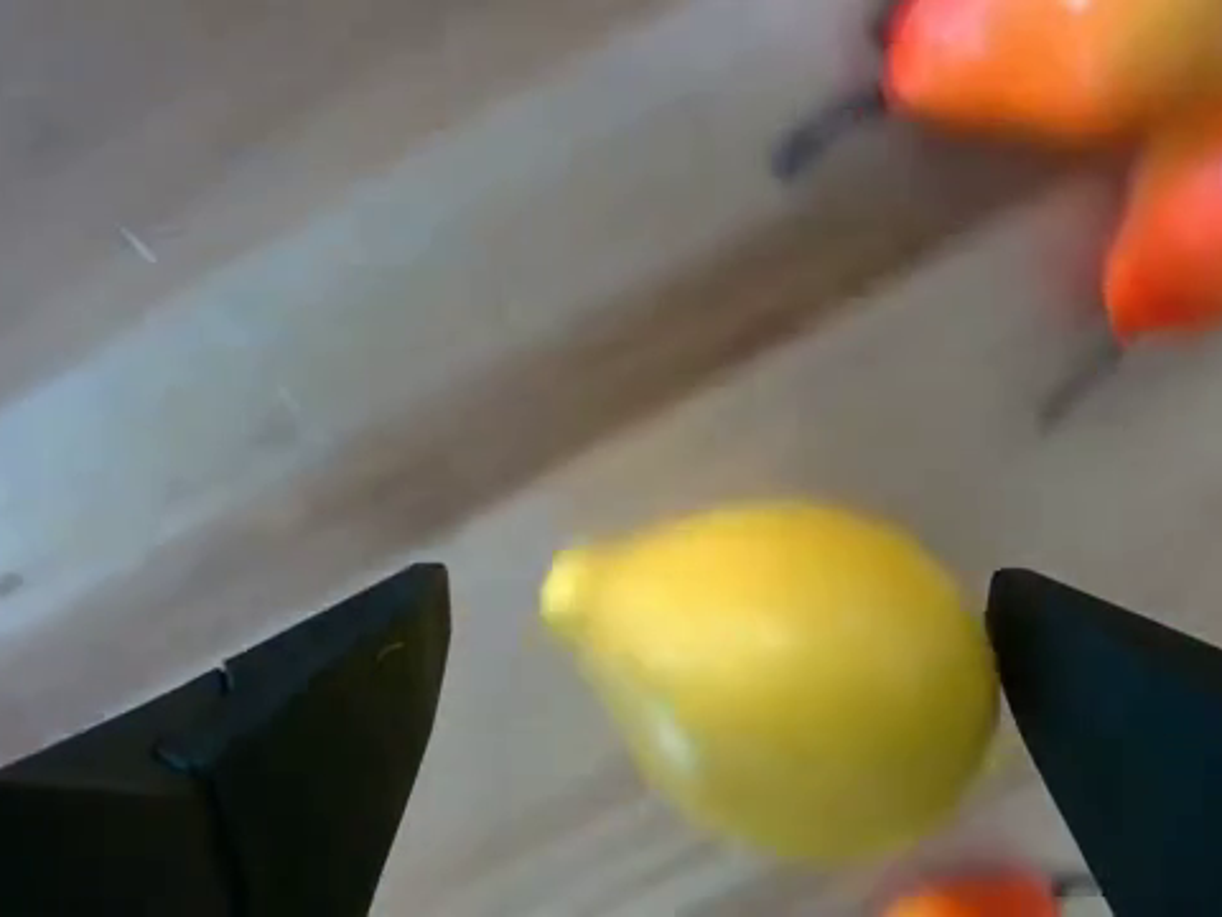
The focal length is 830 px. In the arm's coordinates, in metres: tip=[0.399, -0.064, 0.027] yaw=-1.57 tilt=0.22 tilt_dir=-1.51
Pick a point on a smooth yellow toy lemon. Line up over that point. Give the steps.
Smooth yellow toy lemon: at (767, 625)
Spot straight below the gripper: (715, 608)
Offset right in the picture ≈ 0.000 m
Offset up in the picture ≈ 0.009 m, after correcting for the viewing angle (in raw pixels, the point is below the landing spot)
Picture right, in the arm's axes = (cos(yaw), sin(yaw)) = (cos(-1.57), sin(-1.57)) = (0.001, -1.000)
Picture up, in the arm's axes = (-sin(yaw), cos(yaw)) = (1.000, 0.001)
Move = offset right × picture right + offset up × picture up = 0.000 × (0.001, -1.000) + 0.009 × (1.000, 0.001) = (0.009, 0.000) m
Target = tip + move = (0.399, -0.064) + (0.009, 0.000) = (0.408, -0.064) m
Length of the move = √(0.009² + 0.000²) = 0.009 m
Lined up to begin with (within 0.02 m)? 0.009 < 0.02, so yes
